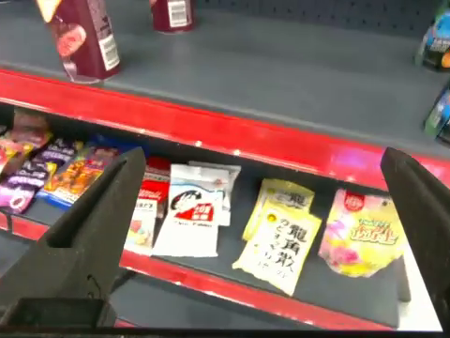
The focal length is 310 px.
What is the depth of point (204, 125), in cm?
32.8
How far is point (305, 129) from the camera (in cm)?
30.7
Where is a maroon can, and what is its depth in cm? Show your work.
Location: (75, 18)
Edge pixels: (56, 43), (111, 28)
Size in the image = sqrt((111 - 56)^2 + (43 - 28)^2) = 57 px
Real size: about 5.8 cm
Distance from the camera = focal length * real size / size in the image = 310 * 5.8 / 57 = 31.5 cm
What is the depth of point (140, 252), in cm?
66.2
